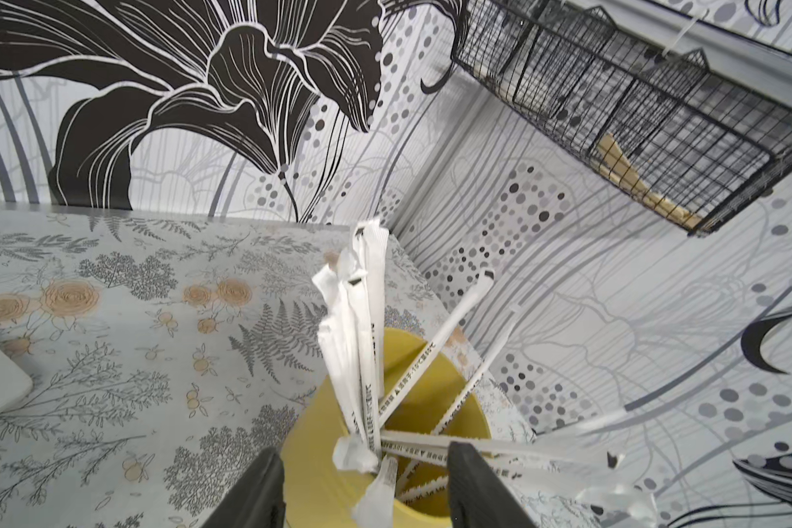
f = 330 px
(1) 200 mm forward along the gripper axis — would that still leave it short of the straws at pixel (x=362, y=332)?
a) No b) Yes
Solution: a
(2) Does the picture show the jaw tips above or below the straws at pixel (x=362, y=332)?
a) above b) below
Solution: b
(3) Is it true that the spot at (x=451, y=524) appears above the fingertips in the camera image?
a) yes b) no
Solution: b
